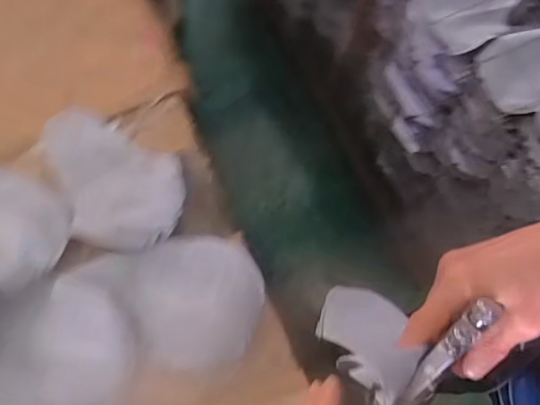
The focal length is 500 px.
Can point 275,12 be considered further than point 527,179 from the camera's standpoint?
Yes

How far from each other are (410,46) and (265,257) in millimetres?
708

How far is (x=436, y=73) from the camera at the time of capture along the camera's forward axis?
87.3 cm

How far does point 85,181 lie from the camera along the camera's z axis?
72.1cm

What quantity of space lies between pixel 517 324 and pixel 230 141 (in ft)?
4.065

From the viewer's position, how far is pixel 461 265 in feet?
1.148

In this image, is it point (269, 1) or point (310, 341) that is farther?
point (269, 1)

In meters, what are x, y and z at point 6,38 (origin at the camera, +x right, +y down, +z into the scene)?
(-0.425, -0.264, 0.813)

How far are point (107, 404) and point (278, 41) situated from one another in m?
1.518

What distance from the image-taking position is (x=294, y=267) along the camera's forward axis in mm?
1392

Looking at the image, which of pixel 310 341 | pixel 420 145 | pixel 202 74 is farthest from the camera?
pixel 202 74

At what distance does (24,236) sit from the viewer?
0.677m

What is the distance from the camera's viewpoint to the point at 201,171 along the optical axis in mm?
754

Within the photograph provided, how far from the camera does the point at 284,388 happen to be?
62.0 centimetres

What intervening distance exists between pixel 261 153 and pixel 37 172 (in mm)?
839

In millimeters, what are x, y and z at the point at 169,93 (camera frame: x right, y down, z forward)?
(-165, -179, 821)

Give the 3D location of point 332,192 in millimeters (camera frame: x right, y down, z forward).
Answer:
(185, -29, 1483)

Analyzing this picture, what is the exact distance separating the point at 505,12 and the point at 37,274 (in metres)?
0.881

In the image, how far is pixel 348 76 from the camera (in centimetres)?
126.1

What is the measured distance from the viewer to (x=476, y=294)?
0.340m

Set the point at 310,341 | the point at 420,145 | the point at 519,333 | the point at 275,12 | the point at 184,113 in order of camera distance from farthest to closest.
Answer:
the point at 275,12
the point at 310,341
the point at 420,145
the point at 184,113
the point at 519,333

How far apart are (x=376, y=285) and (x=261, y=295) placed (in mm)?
828

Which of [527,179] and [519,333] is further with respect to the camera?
[527,179]
